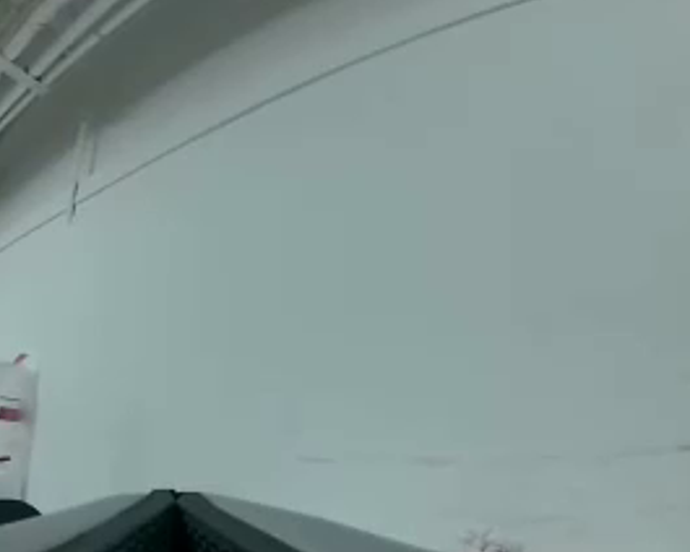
Point x=274, y=443 is at a depth of 0.844 m.
Measured in 3D, the distance from point x=378, y=295 to point x=371, y=118 is 0.469 m.
Seen from the camera, of point x=459, y=303 and point x=141, y=537 the further one is point x=459, y=303.
When point x=1, y=108 and point x=371, y=118 are compared by camera distance, the farther is point x=1, y=108.
Point x=378, y=295 is at a depth of 0.889 m.
